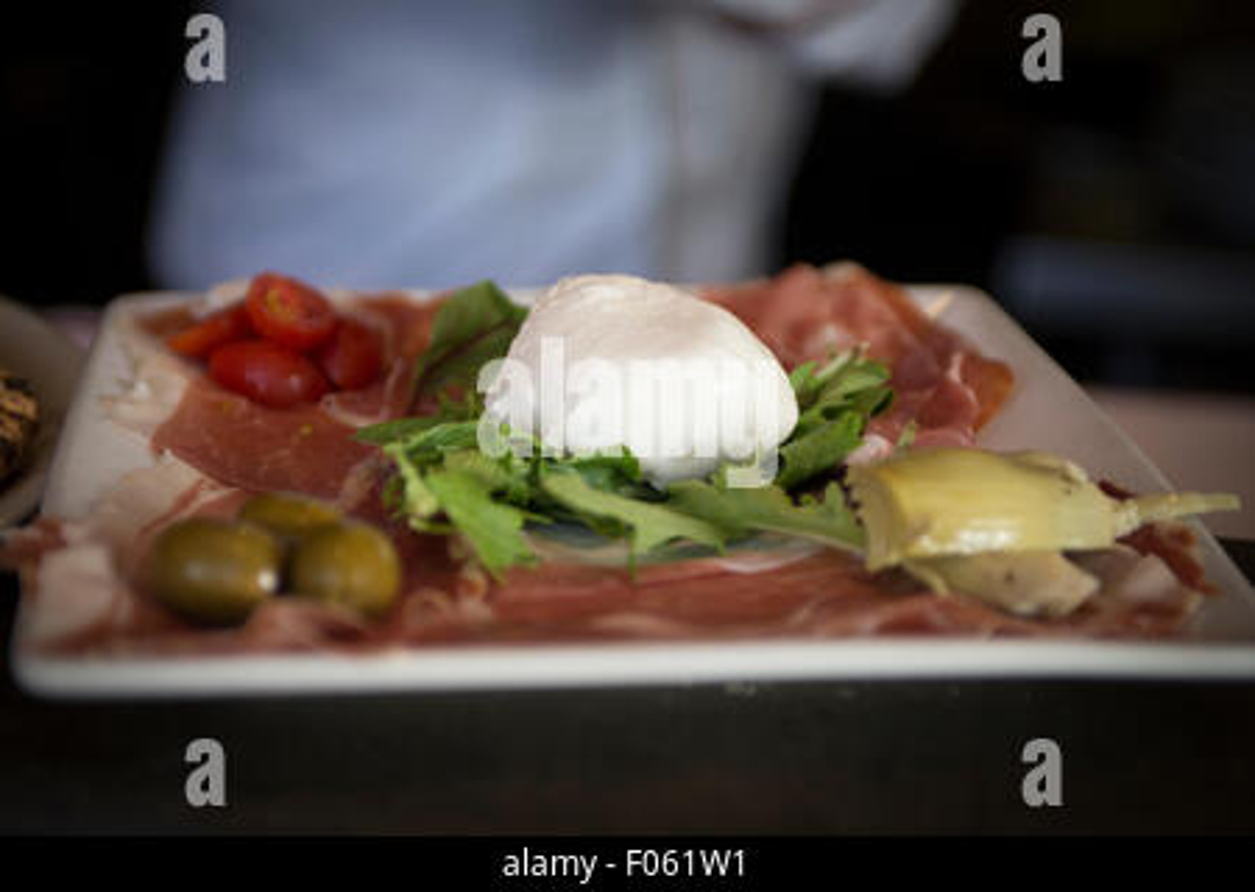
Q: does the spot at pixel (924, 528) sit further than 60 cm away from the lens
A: No.
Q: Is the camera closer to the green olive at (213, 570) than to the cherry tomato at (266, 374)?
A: Yes.
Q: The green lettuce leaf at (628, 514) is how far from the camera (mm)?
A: That's 447 mm.
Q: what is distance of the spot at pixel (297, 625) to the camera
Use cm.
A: Looks like 40.1 cm.
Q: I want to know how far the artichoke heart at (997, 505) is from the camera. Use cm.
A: It's 43.0 cm away.
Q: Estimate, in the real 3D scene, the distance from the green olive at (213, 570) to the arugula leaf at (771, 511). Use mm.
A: Roughly 127 mm.
